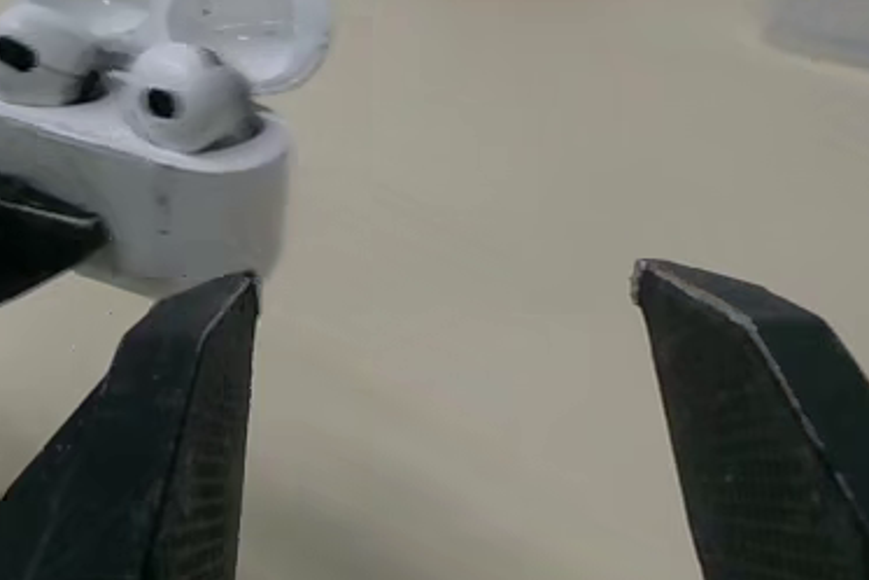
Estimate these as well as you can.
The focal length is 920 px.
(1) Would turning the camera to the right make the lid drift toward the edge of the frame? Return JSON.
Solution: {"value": "yes"}
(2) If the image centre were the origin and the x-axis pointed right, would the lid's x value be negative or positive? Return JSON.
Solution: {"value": "negative"}
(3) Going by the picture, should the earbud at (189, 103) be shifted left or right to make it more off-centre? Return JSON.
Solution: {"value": "left"}
